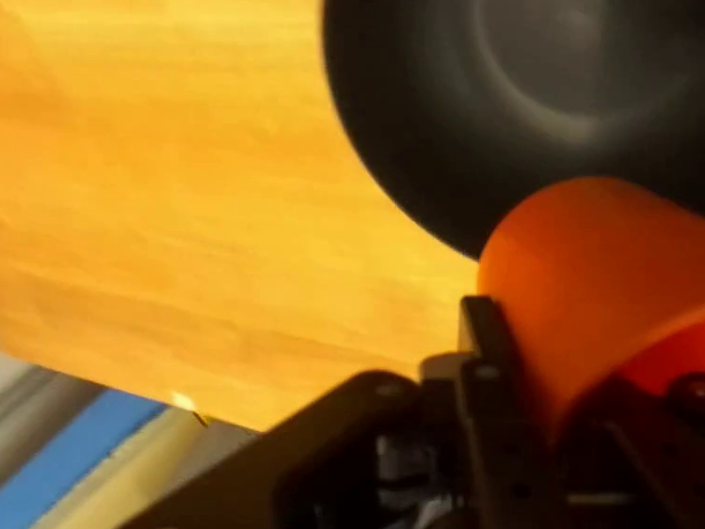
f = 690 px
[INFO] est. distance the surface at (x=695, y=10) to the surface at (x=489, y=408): 20.9cm
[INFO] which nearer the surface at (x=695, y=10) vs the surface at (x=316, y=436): The surface at (x=316, y=436)
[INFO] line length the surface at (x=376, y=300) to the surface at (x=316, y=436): 33.5cm
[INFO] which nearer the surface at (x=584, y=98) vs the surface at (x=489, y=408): The surface at (x=489, y=408)
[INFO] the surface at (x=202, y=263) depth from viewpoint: 49.2cm
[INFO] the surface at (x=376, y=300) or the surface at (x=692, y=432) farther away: The surface at (x=376, y=300)
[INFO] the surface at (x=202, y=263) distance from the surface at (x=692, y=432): 42.4cm
